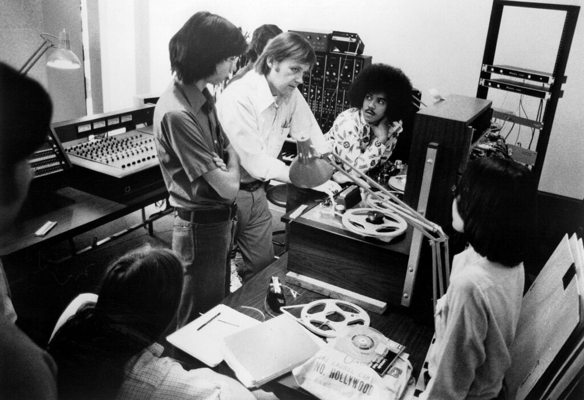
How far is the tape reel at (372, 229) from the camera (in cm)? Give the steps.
Edges: (341, 215), (406, 231)
Real size ≈ 22.7 cm
Size in the image = √((406 − 341)² + (231 − 215)²) = 67 px
Focal length ≈ 470 px
Depth = focal length × real size / size in the image = 470 × 22.7 / 67 = 159.2 cm
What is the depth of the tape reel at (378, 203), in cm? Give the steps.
Edges: (365, 196), (391, 202)
Real size ≈ 9.8 cm
Size in the image = √((391 − 365)² + (202 − 196)²) = 27 px
Depth = focal length × real size / size in the image = 470 × 9.8 / 27 = 170.6 cm
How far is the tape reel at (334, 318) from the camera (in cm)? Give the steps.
Edges: (298, 319), (370, 319)
Real size ≈ 22.6 cm
Size in the image = 370 − 298 = 72 px
Depth = focal length × real size / size in the image = 470 × 22.6 / 72 = 147.5 cm
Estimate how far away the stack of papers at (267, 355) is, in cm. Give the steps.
Edges: (236, 376), (318, 337)
Real size ≈ 24.9 cm
Size in the image = √((318 − 236)² + (376 − 337)²) = 91 px
Depth = focal length × real size / size in the image = 470 × 24.9 / 91 = 128.6 cm
